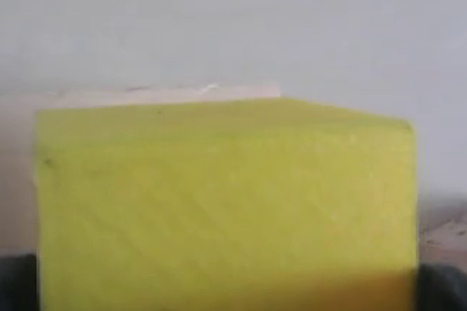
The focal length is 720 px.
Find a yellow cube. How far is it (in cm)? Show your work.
Position in the image: (228, 243)
Endpoints: (44, 309), (411, 296)
Span in pixels = sqrt((411 - 44)**2 + (309 - 296)**2) = 367 px
Actual span ~ 5.8 cm
Depth = focal length * actual span / span in pixels = 720 * 5.8 / 367 = 11.4 cm
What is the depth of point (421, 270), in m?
0.115
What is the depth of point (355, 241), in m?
0.115
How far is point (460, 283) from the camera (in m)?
0.108
